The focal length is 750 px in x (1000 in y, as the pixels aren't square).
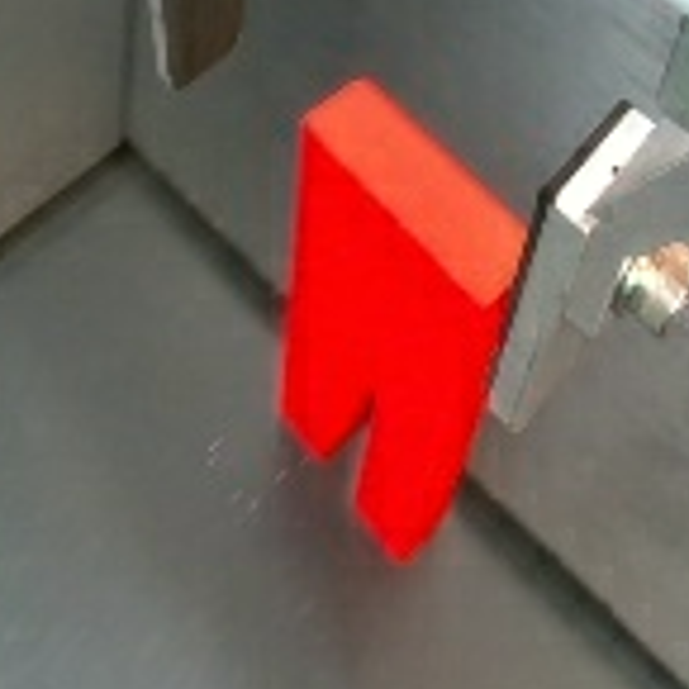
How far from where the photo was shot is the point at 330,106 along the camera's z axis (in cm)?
20.2

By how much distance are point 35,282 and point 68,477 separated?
0.231 feet

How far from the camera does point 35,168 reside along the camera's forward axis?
294mm

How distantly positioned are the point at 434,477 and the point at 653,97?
0.117 meters

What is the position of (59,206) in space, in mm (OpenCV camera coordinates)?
(-121, -44, 307)

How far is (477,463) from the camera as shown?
0.851 ft

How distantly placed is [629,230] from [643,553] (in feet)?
0.519

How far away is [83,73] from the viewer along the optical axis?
12.03 inches

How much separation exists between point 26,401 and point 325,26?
0.154 meters

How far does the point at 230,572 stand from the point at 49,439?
0.075m

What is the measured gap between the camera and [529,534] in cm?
26.4

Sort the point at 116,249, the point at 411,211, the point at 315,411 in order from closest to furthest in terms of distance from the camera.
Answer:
the point at 411,211 → the point at 315,411 → the point at 116,249

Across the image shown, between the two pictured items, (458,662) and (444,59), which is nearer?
(458,662)

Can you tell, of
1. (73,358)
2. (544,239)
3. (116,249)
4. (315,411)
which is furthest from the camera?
(116,249)

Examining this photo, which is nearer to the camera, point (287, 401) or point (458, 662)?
point (458, 662)

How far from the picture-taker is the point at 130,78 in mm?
320

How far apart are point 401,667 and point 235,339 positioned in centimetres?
11.1

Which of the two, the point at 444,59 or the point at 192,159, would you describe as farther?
the point at 192,159

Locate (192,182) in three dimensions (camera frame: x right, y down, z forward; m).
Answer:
(-0.063, -0.050, 0.305)

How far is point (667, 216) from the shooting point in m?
0.101

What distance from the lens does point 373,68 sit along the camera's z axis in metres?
0.278

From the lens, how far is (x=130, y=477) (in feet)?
0.832

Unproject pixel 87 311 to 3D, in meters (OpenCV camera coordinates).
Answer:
(-0.100, -0.010, 0.284)
